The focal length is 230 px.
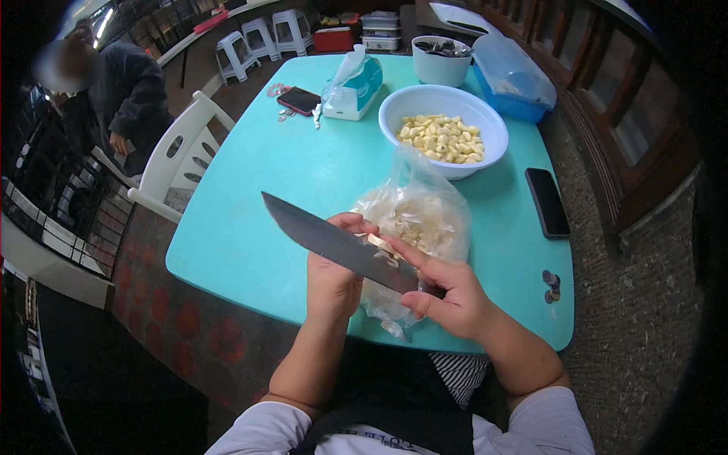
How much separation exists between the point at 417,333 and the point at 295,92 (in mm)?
707

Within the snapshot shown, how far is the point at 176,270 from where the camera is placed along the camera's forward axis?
15.77 inches

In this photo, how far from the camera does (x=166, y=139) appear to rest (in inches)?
19.11

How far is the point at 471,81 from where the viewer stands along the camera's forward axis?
551mm

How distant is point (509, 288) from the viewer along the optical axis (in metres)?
0.326

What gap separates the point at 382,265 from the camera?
20.5 cm

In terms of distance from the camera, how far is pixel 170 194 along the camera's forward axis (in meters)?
0.833

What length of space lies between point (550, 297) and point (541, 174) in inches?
11.13

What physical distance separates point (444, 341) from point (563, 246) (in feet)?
1.036

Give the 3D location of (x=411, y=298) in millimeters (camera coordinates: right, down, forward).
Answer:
(49, 58, 199)

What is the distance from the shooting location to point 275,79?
659 mm

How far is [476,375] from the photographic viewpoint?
356 mm

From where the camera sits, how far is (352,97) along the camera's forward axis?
1.536ft

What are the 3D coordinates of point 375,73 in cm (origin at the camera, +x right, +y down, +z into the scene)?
(5.1, -43.3, 51.6)

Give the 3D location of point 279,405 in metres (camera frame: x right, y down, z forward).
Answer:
(-0.101, 0.225, 0.233)
